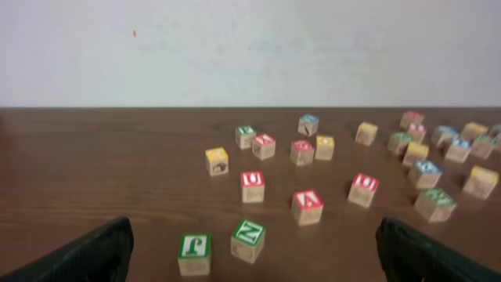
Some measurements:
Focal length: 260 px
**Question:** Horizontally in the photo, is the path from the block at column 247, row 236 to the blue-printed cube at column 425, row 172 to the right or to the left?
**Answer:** right

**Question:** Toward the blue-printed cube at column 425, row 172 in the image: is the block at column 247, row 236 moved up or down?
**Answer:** up

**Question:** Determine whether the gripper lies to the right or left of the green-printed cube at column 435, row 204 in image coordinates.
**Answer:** left

